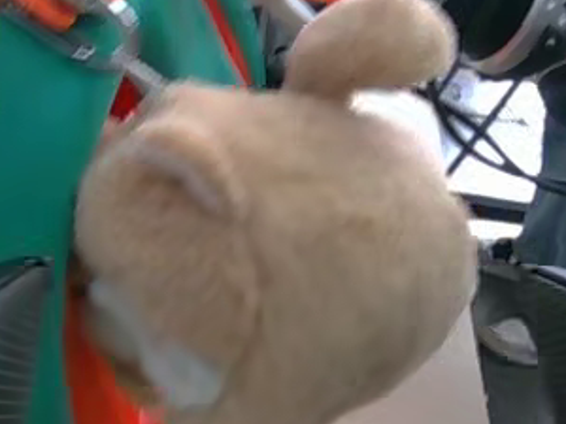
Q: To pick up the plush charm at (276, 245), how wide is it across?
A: 6.7 cm.
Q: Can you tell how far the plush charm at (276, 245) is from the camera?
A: 11.6 cm.
